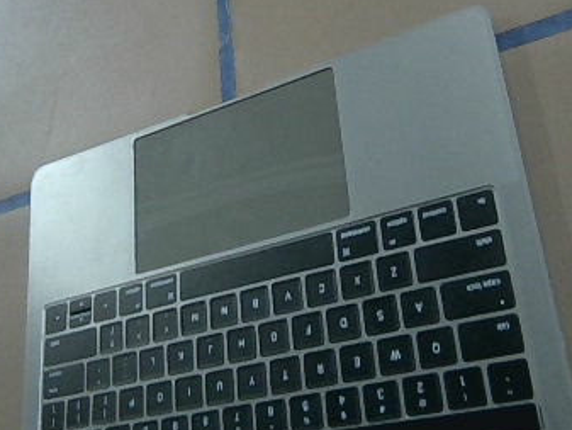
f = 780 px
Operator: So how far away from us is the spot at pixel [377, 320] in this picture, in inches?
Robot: 14.2 inches
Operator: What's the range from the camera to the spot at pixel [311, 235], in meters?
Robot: 0.392 meters
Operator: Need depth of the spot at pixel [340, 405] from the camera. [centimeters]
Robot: 35.9 centimeters
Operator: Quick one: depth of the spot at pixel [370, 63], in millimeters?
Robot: 401 millimeters
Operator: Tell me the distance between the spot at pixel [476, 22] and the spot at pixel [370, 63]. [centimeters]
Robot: 5.6 centimeters
